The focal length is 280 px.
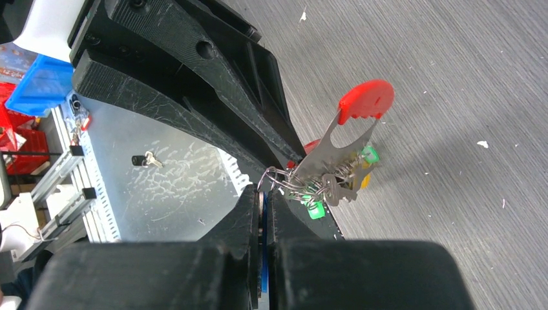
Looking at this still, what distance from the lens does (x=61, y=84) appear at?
0.665m

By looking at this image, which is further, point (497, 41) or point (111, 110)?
point (111, 110)

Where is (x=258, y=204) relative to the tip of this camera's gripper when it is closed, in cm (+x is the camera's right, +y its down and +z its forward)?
(-0.2, 0.1, -3.5)

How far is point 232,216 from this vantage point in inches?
3.91

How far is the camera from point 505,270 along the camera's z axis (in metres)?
0.289

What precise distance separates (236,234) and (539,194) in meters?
0.338

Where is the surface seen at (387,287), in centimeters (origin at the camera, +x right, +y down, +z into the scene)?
(1.3, 1.5, 3.2)

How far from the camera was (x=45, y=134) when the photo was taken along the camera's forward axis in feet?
8.380

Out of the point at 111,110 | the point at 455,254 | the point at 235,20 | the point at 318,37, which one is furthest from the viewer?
the point at 111,110

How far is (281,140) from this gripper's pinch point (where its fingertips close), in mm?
30

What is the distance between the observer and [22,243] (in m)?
0.792

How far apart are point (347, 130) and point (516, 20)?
0.657 ft

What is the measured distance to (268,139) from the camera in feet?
0.509

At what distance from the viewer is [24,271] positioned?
842mm

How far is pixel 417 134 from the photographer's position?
0.328m

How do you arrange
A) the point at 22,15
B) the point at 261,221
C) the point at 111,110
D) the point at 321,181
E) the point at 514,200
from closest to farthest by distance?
1. the point at 261,221
2. the point at 22,15
3. the point at 321,181
4. the point at 514,200
5. the point at 111,110

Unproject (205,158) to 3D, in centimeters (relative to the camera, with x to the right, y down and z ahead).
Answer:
(-11.3, 0.0, 48.7)

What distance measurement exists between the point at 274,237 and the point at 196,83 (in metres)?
0.117

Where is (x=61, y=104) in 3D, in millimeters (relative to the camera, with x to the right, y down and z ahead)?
(-557, -144, 735)

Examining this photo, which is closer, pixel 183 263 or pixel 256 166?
pixel 183 263

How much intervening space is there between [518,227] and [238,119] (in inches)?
12.24

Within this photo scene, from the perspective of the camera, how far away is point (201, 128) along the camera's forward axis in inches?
6.20

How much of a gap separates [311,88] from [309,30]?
83 mm

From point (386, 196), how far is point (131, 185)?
505 millimetres

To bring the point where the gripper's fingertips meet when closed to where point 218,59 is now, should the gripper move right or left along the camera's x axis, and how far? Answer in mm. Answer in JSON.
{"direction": "left", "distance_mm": 22}

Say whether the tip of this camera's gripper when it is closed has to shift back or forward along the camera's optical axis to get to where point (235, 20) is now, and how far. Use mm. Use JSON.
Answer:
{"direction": "forward", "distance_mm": 27}

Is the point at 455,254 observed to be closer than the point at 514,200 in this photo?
No
